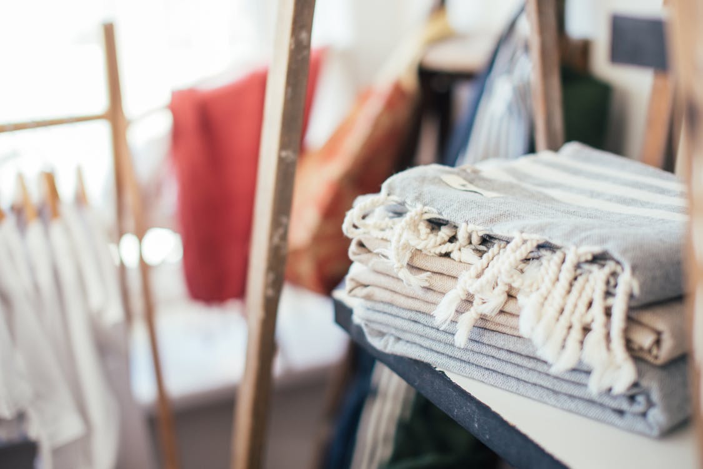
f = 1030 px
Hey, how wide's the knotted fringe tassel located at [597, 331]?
1.3 cm

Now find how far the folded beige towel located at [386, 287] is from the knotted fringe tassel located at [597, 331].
24.1 cm

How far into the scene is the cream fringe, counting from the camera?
90.6 cm

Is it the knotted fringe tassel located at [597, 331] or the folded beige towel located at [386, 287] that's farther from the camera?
the folded beige towel

